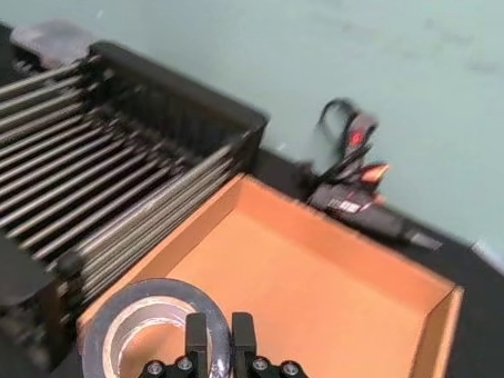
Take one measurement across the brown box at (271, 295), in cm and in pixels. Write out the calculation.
Real span ~ 20.8 cm
Endpoints: (153, 250), (446, 362)
Span in pixels = sqrt((446 - 153)**2 + (362 - 250)**2) = 314 px
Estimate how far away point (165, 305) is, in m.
0.187
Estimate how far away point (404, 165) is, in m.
0.428
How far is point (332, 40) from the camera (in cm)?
41.5
